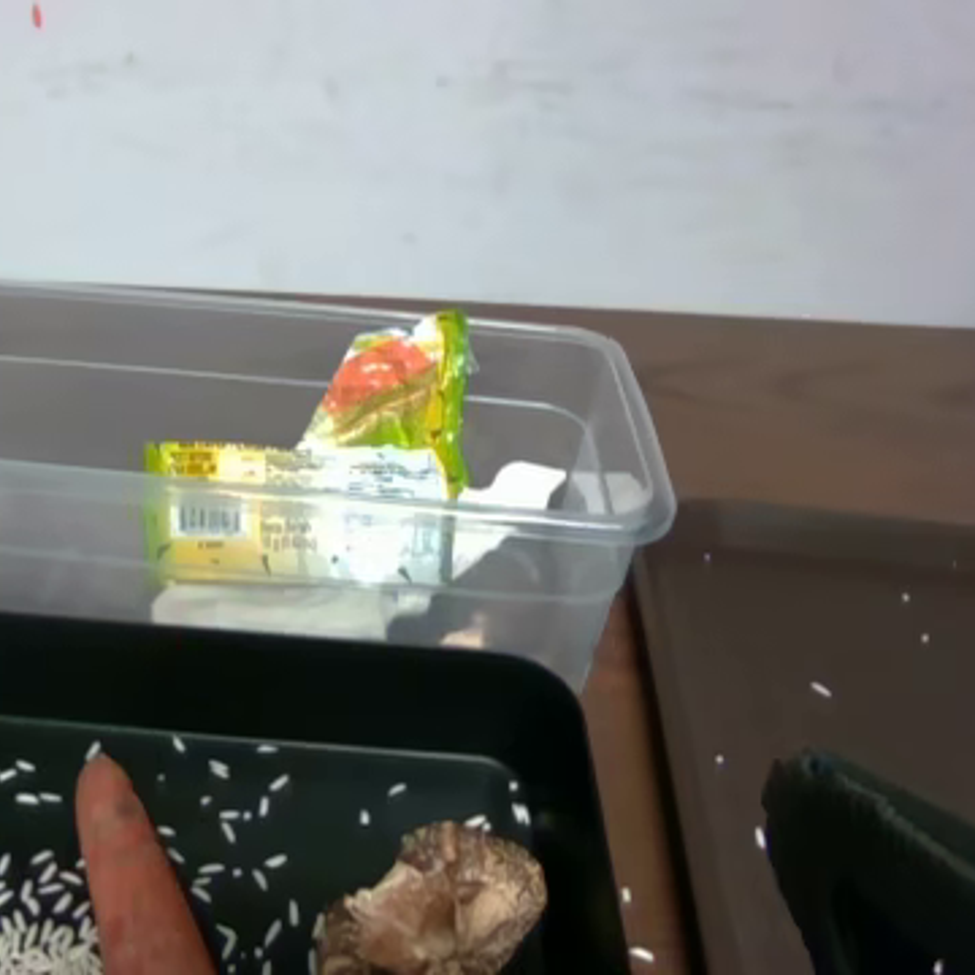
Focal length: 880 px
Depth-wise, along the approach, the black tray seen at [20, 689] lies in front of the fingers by 0.160 meters.
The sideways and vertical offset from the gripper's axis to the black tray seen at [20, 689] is 0.112 meters left and 0.115 meters down.
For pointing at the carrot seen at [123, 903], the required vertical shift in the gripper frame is down.
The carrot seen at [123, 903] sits 0.162 meters from the gripper's fingertips.
